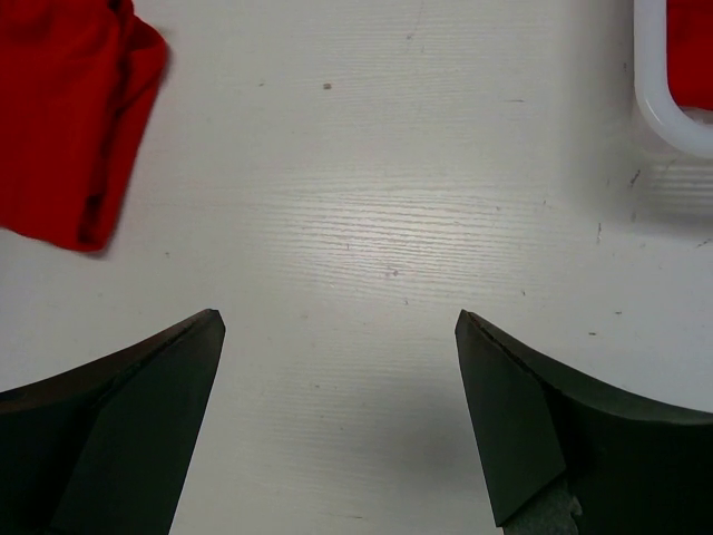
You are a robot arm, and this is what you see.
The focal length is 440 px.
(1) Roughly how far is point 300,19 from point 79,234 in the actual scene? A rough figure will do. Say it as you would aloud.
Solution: twenty-five centimetres
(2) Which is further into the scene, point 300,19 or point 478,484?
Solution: point 300,19
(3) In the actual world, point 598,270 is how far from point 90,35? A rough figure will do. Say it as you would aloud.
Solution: forty-two centimetres
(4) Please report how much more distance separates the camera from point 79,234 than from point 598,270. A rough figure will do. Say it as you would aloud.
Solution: six centimetres
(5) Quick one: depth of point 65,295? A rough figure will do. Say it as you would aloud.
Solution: thirty-seven centimetres
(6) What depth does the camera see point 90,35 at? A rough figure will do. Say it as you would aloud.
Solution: thirty-three centimetres
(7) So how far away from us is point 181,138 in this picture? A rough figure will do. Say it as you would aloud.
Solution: thirty-six centimetres
